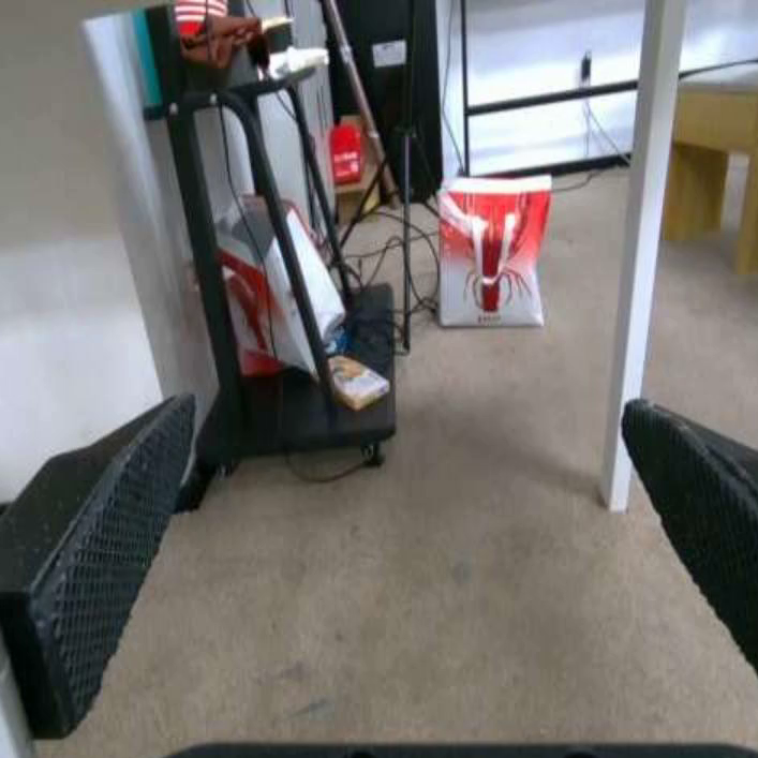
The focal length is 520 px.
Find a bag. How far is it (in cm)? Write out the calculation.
Position in the image: (490, 218)
Opposite edges: (440, 250), (538, 250)
Apparent size = 538 − 440 = 98 px
Actual size ≈ 25.8 cm
Distance from the camera = focal length × actual size / apparent size = 520 × 25.8 / 98 = 136.9 cm
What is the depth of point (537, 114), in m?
2.65
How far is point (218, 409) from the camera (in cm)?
115.3
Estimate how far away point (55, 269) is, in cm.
87.0
